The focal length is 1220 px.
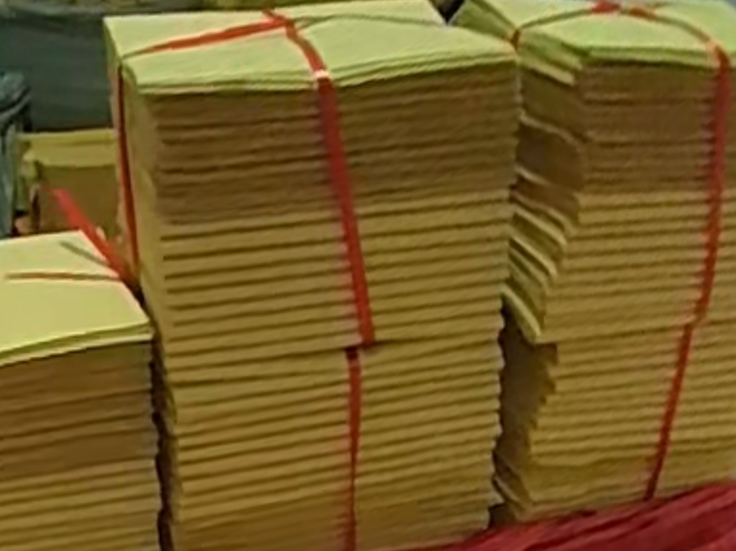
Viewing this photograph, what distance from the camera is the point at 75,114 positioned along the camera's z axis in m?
2.256

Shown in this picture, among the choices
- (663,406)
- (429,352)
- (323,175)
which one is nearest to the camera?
(323,175)

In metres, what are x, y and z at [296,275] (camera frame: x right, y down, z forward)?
(-0.030, 0.000, 0.519)

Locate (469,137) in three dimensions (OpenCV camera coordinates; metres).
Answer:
(0.043, -0.059, 0.522)

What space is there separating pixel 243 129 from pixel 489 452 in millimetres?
215

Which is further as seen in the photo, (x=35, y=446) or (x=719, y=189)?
(x=719, y=189)

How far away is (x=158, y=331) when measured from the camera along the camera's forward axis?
1.679ft

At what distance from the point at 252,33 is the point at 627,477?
0.986ft

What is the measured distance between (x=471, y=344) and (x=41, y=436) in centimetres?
19.8

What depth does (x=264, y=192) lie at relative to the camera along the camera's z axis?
49.2cm

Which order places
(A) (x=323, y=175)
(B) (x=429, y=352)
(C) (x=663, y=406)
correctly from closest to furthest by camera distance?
(A) (x=323, y=175) → (B) (x=429, y=352) → (C) (x=663, y=406)

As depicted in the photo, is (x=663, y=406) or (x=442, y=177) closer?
(x=442, y=177)

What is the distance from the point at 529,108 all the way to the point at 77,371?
224 mm

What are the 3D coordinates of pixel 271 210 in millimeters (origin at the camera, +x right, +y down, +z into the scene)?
(-39, -27, 497)

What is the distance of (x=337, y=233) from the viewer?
513mm

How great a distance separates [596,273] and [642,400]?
0.094 metres

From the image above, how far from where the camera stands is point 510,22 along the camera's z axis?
58.6 cm

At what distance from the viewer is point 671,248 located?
574mm

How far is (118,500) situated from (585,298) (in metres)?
0.232

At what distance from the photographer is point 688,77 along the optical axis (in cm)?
53.7

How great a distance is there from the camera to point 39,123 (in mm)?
2314

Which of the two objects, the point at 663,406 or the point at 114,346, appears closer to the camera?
the point at 114,346

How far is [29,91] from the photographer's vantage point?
88.92 inches
